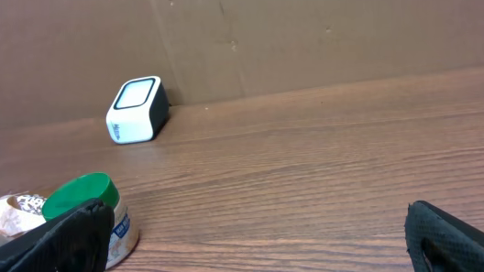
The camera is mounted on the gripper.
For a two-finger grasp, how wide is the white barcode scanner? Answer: 11.7 centimeters
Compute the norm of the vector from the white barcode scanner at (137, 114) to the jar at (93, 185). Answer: 24.7 centimeters
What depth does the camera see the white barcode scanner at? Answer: 54.3 centimeters
